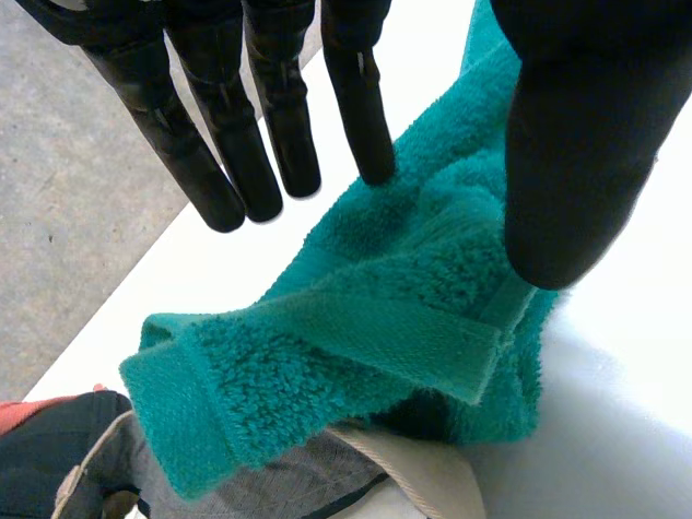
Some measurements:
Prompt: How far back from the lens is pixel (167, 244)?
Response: 0.566 metres

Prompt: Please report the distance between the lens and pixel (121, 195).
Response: 0.565 metres

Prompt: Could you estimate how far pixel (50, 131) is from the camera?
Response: 0.507 metres

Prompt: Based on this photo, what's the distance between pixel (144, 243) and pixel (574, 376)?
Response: 0.559 metres

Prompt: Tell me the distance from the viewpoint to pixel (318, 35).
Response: 0.683 metres

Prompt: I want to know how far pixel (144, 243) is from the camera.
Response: 0.591 metres

